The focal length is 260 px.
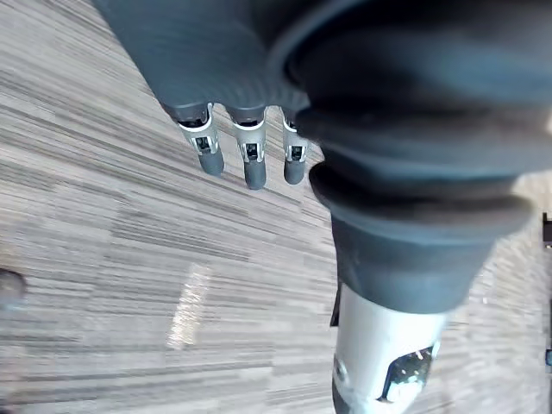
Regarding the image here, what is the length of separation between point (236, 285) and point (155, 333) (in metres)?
0.191

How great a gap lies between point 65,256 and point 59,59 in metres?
0.334

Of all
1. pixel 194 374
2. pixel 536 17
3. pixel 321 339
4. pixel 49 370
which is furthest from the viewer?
pixel 321 339

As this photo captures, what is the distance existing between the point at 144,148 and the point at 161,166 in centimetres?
4.5

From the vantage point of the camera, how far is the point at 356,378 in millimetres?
75

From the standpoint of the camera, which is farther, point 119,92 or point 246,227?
point 246,227

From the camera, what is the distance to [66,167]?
0.438 meters

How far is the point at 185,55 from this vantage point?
70 mm

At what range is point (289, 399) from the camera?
716 mm

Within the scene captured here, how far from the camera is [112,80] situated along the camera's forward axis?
18.92 inches

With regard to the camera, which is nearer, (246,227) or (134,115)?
(134,115)

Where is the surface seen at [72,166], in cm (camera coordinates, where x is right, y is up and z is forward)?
(-36.0, 8.5, 44.3)

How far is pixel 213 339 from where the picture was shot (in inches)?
23.17

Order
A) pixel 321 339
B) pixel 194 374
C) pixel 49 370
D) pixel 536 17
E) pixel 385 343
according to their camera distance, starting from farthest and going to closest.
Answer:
pixel 321 339
pixel 194 374
pixel 49 370
pixel 385 343
pixel 536 17

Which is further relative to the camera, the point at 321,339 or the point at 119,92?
the point at 321,339

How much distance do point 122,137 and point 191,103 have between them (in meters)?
0.486

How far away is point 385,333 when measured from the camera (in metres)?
0.061

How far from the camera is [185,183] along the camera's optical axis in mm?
557

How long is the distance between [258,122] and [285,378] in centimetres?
74.8

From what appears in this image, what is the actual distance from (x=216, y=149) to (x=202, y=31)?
0.368ft

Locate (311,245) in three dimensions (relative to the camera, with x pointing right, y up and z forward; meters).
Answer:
(0.087, -0.088, 0.779)

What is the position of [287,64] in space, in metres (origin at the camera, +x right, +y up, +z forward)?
(0.001, 0.037, 0.063)

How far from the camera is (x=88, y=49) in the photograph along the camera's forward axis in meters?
0.460
